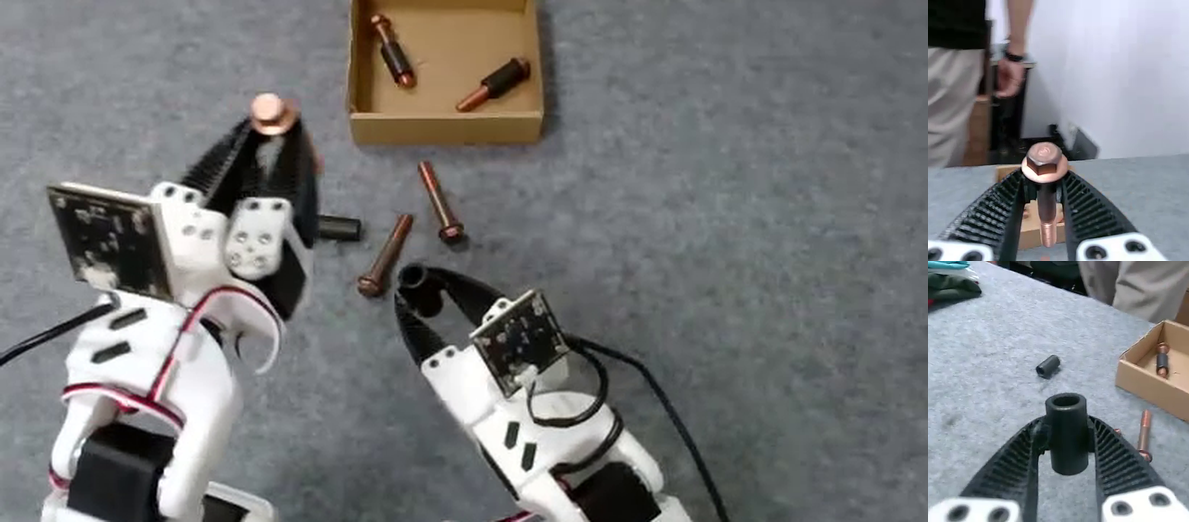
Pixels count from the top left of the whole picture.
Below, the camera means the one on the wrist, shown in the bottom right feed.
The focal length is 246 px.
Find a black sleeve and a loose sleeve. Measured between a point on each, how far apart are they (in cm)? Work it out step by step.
Black sleeve: at (1066, 432), depth ~ 12.0 cm
Loose sleeve: at (1047, 366), depth ~ 31.4 cm
Gap across the image ~ 6.2 cm
Depth gap = 31.4 - 12.0 = 19.4 cm
Distance = sqrt(gap across the image**2 + depth gap**2) = sqrt(6.2**2 + 19.4**2) = 20.4 cm
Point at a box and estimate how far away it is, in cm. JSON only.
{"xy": [1168, 397], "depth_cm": 28.1}
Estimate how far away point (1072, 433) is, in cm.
12.1
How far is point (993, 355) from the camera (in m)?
0.355
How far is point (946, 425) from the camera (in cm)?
25.8
